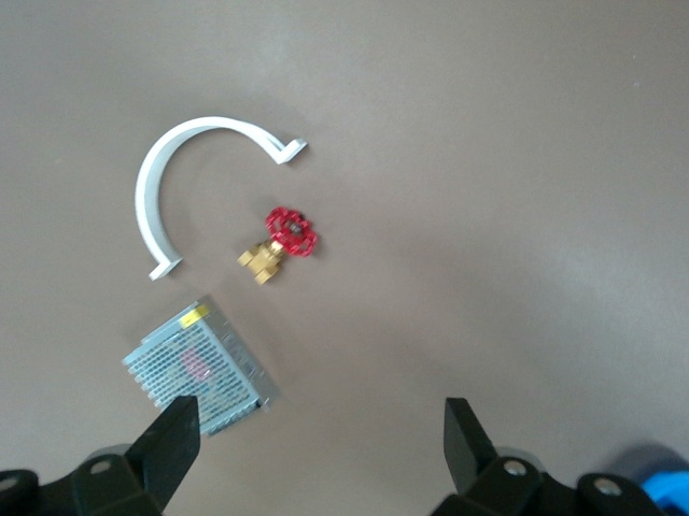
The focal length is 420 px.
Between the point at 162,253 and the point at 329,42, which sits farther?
the point at 162,253

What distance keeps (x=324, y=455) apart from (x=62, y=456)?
1.058 ft

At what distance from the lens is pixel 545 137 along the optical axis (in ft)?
1.181

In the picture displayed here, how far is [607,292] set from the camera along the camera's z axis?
38.1 centimetres

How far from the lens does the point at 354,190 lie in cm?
39.0

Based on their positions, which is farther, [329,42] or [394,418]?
[394,418]

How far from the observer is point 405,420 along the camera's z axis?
0.435 metres

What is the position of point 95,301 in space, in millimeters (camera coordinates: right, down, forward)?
(-275, 42, 450)

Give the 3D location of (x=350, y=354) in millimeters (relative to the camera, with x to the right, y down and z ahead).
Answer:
(3, 94, 427)

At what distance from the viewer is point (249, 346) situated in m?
0.439

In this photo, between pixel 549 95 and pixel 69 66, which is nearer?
pixel 549 95

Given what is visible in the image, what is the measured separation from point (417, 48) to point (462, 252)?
7.24 inches

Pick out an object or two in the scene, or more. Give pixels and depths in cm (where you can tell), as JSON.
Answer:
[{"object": "mesh-cased power supply", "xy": [197, 370]}, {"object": "white curved clip", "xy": [151, 182], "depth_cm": 39.8}, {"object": "red-handled brass valve", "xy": [282, 244], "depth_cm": 36.2}]

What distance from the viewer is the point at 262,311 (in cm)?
42.8

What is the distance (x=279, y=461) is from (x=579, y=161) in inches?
16.96

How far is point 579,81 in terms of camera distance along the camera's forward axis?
0.348 metres

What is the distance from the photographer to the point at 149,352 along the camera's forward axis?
41.9cm

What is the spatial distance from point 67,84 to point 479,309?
17.91 inches
